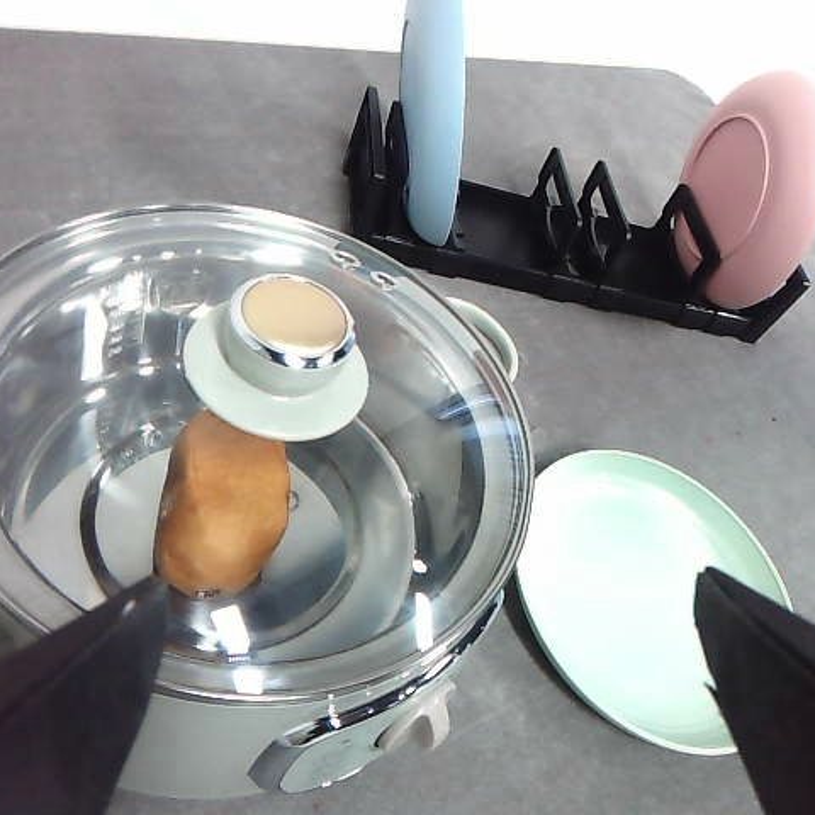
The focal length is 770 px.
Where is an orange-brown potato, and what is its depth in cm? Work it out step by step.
Pixel: (223, 517)
Edge pixels: (162, 495), (286, 522)
Size in pixels = √((286 − 162)² + (522 − 495)²) = 127 px
Actual size ≈ 5.8 cm
Depth = focal length × actual size / size in pixels = 770 × 5.8 / 127 = 35.2 cm
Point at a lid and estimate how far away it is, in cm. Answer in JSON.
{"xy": [56, 399], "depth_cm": 35.5}
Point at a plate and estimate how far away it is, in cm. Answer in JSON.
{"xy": [622, 533], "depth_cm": 54.1}
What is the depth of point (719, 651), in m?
0.116
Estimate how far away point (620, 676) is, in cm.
46.6
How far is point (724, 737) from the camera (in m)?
0.449
